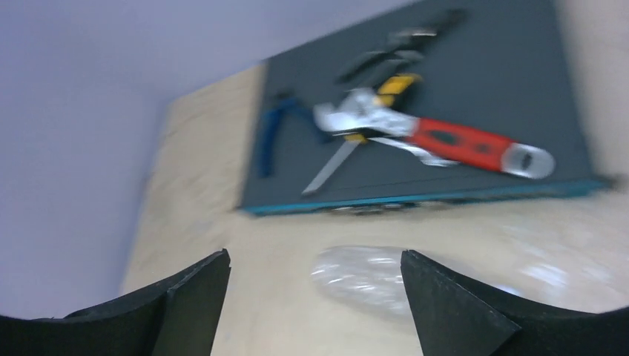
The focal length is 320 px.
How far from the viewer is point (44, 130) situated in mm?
622

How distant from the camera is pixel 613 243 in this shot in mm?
283

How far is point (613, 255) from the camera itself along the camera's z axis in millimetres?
281

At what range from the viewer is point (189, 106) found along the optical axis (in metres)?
0.76

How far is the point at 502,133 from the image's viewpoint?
32.1 cm

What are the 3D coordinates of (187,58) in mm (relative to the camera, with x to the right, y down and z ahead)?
(-285, -265, 688)

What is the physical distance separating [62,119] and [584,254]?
0.87m

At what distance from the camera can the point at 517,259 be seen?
0.32 metres

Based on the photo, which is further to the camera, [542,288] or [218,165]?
[218,165]

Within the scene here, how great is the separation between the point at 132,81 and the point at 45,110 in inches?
7.84

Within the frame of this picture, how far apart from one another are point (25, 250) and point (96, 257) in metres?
0.12

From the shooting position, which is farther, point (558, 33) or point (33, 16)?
point (33, 16)

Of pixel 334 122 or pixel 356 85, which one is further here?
pixel 356 85

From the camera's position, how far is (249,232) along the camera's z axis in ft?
1.73

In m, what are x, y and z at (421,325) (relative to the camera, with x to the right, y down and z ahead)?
(0.037, 0.053, 0.117)

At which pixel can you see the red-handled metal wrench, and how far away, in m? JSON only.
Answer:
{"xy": [460, 141], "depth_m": 0.322}

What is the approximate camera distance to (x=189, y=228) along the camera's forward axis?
61.7 cm

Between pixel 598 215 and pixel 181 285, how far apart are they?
1.181 ft
